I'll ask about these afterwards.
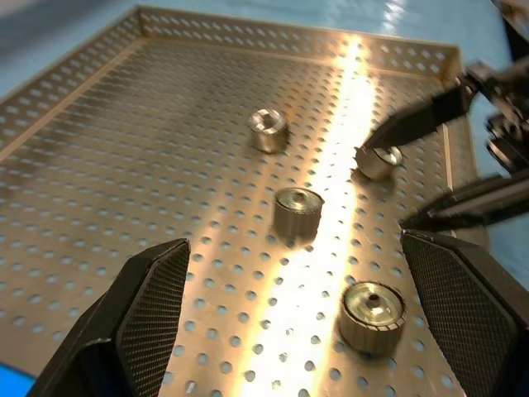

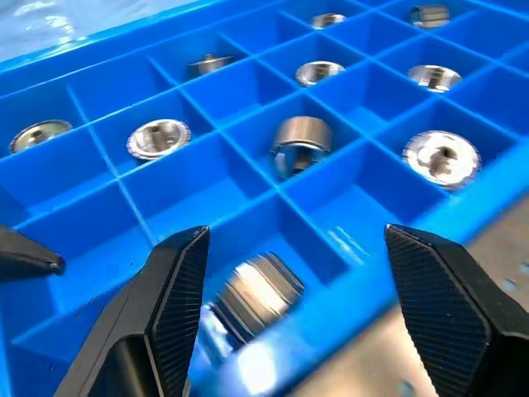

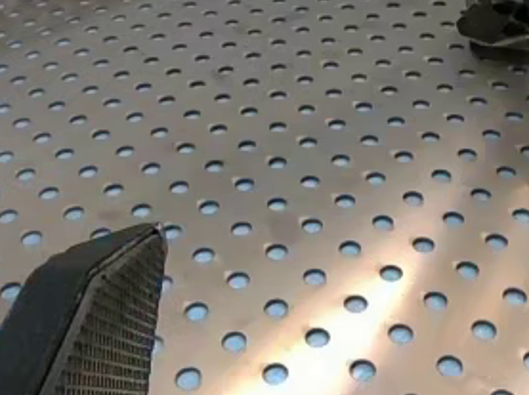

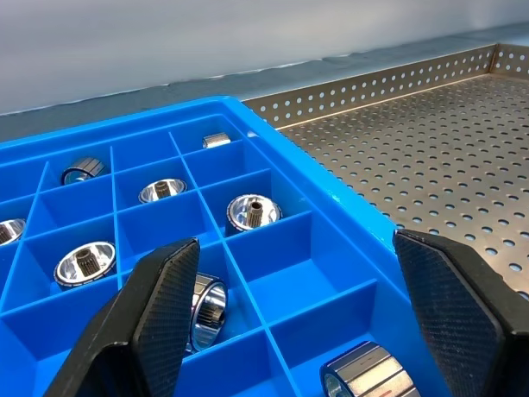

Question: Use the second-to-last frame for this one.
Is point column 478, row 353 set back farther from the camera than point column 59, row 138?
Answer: no

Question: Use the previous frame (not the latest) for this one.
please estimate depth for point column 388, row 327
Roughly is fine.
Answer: ~198mm

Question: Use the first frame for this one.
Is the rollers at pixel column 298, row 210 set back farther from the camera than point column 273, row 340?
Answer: yes

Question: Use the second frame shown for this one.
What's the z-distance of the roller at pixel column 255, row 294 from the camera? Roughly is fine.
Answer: ~135mm

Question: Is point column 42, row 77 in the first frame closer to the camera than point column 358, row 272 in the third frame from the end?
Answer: no

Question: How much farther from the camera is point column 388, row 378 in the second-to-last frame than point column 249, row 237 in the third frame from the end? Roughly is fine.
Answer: 25mm

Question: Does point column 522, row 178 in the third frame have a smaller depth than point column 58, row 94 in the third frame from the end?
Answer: no

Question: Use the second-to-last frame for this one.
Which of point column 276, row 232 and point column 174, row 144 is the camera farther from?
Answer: point column 174, row 144

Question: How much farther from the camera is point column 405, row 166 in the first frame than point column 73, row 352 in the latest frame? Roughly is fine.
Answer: 203mm

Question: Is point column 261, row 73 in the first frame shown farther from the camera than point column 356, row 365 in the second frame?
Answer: yes

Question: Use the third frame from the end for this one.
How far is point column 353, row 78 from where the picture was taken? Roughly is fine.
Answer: ~209mm

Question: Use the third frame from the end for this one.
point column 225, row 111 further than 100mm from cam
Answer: yes

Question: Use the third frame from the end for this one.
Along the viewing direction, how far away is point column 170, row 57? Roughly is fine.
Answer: ~231mm

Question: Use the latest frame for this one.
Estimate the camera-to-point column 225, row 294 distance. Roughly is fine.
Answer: ~167mm

